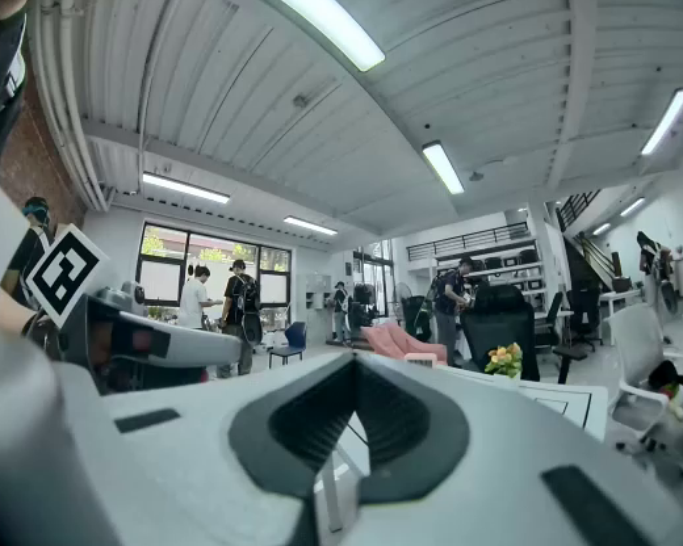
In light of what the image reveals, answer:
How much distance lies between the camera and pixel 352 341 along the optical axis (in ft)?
15.62

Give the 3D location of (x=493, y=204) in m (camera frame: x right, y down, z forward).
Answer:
(2.943, -1.323, 3.093)

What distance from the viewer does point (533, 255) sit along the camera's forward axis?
7.818 ft

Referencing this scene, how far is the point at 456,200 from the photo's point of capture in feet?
10.70

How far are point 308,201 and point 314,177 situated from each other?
0.60 metres

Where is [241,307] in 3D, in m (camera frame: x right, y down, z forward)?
(-1.490, 0.524, 2.804)

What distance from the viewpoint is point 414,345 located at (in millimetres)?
1937

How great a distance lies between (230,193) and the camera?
299.2 cm

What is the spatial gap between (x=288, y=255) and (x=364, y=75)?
4.55m

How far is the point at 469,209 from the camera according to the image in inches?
135.11

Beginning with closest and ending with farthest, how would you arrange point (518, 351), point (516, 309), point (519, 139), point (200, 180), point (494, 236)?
point (518, 351), point (516, 309), point (519, 139), point (200, 180), point (494, 236)

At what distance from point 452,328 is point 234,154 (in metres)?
3.63

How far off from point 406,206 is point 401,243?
1.70 m

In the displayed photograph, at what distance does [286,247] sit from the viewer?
5.13 meters

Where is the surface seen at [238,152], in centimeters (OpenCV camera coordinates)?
(-131.9, -147.9, 210.8)

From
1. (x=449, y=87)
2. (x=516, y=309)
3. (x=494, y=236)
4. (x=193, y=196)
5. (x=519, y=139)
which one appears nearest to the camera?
(x=516, y=309)

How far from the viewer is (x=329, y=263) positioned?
5617mm

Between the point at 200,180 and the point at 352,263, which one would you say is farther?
the point at 352,263

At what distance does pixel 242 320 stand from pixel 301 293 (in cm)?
237.0

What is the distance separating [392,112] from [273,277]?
444.3cm

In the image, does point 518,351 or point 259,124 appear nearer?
point 518,351

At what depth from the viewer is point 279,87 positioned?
4.287 feet
